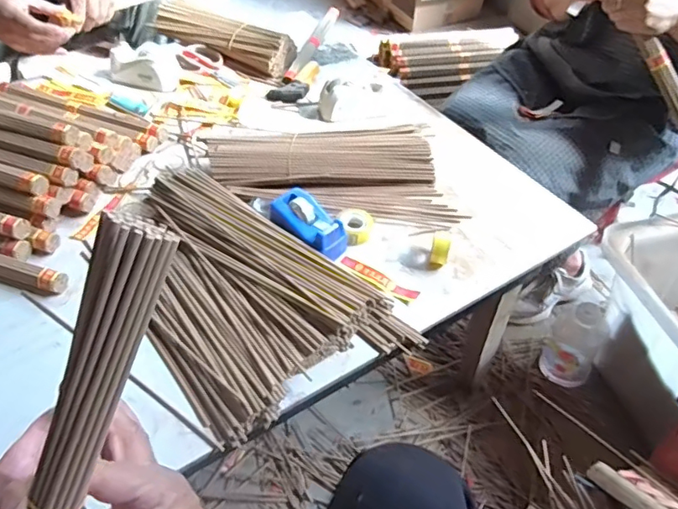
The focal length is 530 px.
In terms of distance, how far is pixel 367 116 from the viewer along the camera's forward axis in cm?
86.2

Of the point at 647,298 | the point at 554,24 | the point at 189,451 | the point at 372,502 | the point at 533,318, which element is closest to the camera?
the point at 372,502

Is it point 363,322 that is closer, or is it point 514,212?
point 363,322

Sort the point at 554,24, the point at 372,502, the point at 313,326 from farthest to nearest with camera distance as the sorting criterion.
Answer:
1. the point at 554,24
2. the point at 313,326
3. the point at 372,502

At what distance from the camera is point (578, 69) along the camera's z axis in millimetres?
924

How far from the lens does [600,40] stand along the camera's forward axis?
89.4cm

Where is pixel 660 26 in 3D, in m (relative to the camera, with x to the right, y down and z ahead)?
(0.451, -0.319, 0.743)

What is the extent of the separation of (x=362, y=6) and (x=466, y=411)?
1.719 metres

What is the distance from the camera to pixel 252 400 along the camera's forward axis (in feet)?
1.708

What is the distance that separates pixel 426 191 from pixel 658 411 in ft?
1.991

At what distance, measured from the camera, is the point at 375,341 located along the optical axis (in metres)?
0.594

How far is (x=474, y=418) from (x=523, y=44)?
743 millimetres

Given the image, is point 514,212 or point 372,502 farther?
point 514,212

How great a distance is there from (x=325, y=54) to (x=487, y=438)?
2.582 feet

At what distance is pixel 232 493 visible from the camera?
35.21 inches

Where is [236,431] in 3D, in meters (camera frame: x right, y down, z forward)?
(-0.099, 0.170, 0.509)

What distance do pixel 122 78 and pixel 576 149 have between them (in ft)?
2.579

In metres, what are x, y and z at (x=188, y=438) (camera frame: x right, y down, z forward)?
(-0.145, 0.178, 0.512)

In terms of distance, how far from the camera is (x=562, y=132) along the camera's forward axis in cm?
90.5

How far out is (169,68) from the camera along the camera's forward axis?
3.018 feet

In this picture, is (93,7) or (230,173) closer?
(230,173)

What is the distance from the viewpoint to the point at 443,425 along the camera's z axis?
97.0 centimetres

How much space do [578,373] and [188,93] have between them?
90.2 cm
